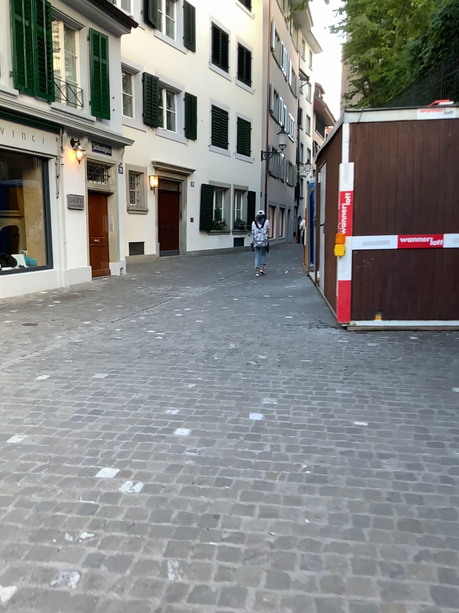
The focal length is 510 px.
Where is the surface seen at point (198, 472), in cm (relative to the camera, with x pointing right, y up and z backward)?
(-15, -88, -262)

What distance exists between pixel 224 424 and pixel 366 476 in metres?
1.00

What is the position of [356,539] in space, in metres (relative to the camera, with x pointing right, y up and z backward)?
(0.51, -0.95, -2.03)

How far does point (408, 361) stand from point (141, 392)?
7.71 ft

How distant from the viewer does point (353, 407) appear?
3.44 m

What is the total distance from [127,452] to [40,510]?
64cm

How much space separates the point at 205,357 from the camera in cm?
482

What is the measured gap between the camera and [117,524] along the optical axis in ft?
7.09

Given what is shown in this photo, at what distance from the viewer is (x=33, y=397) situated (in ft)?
12.4

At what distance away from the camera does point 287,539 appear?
204 cm

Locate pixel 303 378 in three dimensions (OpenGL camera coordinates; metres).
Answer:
(0.61, -0.63, -4.10)

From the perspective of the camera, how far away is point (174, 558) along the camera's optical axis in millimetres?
1933

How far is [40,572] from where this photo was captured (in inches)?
73.2

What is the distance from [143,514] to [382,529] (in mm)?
1015

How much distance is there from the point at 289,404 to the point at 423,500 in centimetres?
132

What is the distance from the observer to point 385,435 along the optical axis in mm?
2973

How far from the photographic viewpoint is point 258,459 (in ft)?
8.96
